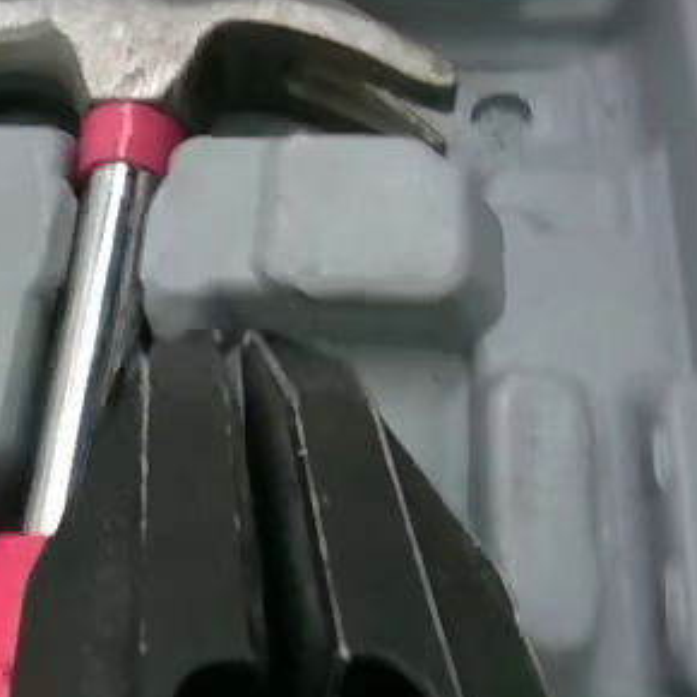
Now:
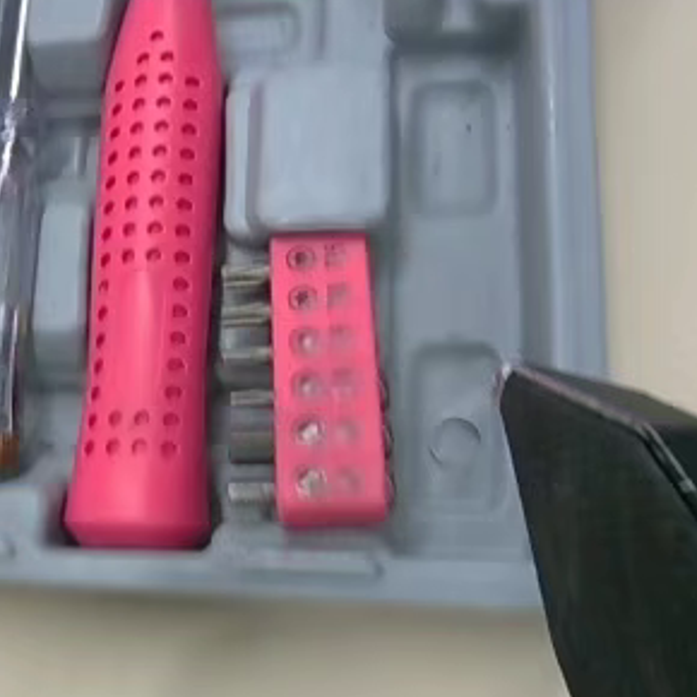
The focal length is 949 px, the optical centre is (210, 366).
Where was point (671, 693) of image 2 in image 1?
on the gripper
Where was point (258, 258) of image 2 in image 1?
out of view
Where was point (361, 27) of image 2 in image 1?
hidden
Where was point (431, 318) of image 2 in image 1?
out of view
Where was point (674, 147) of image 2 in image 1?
out of view
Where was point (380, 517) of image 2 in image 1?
out of view
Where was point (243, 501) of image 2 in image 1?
out of view
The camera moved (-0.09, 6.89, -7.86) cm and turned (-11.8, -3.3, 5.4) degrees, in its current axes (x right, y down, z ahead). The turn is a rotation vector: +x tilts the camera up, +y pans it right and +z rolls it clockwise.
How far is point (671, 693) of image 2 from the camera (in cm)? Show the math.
Match in image 1: it moves with the camera, so can't triangulate
Estimated depth ~ 6.8 cm
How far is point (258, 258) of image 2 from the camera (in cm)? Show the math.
Match in image 1: out of view, so can't triangulate
Estimated depth ~ 16.1 cm
